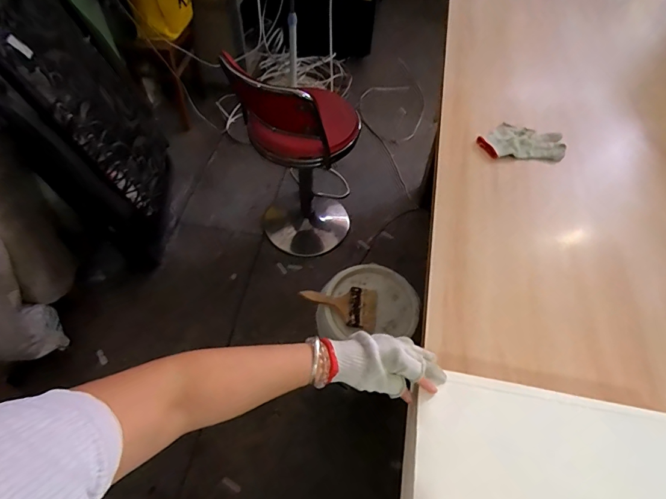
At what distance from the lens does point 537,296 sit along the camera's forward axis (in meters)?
0.695

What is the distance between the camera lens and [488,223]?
780mm

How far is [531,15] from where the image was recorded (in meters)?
1.407

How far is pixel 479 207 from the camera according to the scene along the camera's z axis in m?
0.800

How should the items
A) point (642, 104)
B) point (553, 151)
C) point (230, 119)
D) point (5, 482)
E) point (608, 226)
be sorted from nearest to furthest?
point (5, 482) < point (608, 226) < point (553, 151) < point (642, 104) < point (230, 119)

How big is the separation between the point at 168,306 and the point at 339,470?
871 millimetres

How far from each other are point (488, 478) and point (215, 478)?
978 mm

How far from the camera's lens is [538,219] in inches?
31.10

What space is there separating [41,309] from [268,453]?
0.853m

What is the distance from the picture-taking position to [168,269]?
1.612 m

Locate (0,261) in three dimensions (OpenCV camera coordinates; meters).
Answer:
(-0.896, 0.033, 1.084)

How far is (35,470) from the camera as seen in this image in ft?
0.729

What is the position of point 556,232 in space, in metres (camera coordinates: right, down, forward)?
(0.430, -0.032, 0.771)

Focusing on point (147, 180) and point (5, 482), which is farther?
point (147, 180)

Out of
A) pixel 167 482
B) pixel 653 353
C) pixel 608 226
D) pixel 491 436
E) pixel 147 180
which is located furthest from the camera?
pixel 147 180

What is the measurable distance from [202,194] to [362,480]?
4.261ft

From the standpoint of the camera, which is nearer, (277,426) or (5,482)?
(5,482)

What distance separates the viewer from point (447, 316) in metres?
0.664

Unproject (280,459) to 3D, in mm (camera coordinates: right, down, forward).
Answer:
(-157, 626, 1195)

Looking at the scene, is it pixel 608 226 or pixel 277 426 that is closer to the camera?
pixel 608 226

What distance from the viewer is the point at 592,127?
98.1 centimetres

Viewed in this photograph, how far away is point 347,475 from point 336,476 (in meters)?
0.034

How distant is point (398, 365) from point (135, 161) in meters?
1.205
